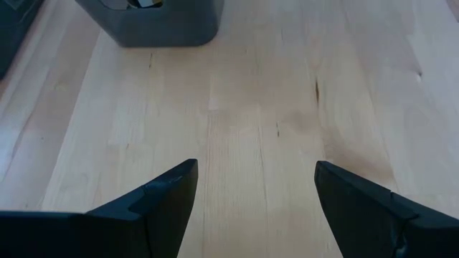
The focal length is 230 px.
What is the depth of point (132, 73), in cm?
23.9
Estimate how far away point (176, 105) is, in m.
0.215
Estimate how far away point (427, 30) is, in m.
0.216
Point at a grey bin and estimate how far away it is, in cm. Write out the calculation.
Pixel: (181, 24)
Edges: (98, 23), (219, 23)
Apparent size = 219 - 98 = 121 px
Actual size ≈ 11.4 cm
Depth = focal length · actual size / apparent size = 230 · 11.4 / 121 = 21.7 cm
